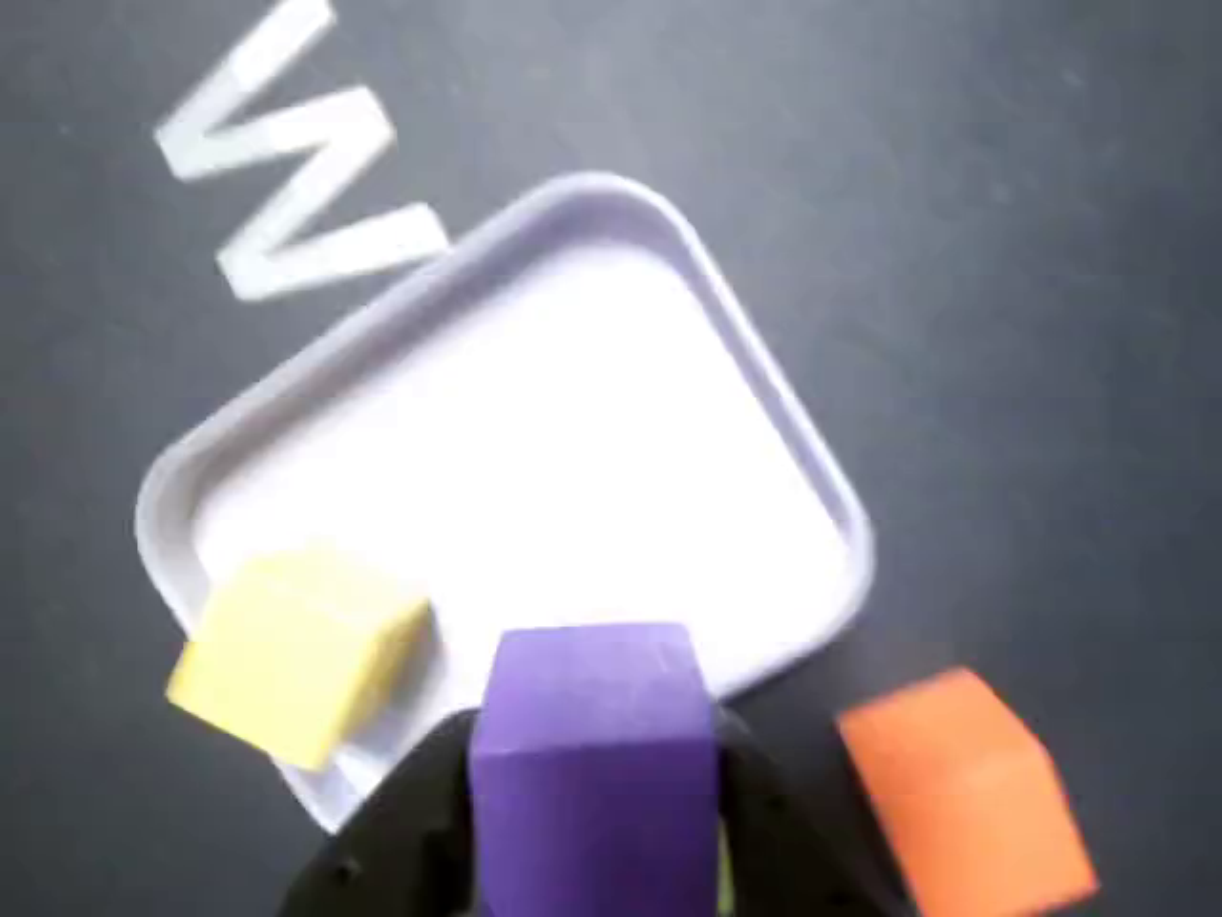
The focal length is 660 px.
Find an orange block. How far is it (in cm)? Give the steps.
Location: (961, 782)
Edge pixels: (888, 838), (1053, 767)
Size in pixels = sqrt((1053 - 888)^2 + (838 - 767)^2) = 180 px
Real size ≈ 2.5 cm
Depth = focal length * real size / size in pixels = 660 * 2.5 / 180 = 9.2 cm
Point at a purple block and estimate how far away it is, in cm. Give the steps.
Location: (592, 746)
Edge pixels: (470, 770), (715, 770)
Size in pixels = 715 - 470 = 245 px
Real size ≈ 3.2 cm
Depth = focal length * real size / size in pixels = 660 * 3.2 / 245 = 8.6 cm
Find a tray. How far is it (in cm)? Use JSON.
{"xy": [554, 430], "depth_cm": 12.0}
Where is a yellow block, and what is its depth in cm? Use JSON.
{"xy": [294, 654], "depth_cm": 9.8}
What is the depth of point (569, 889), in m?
0.09
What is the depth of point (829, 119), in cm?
11.0
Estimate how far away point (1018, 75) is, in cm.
10.7
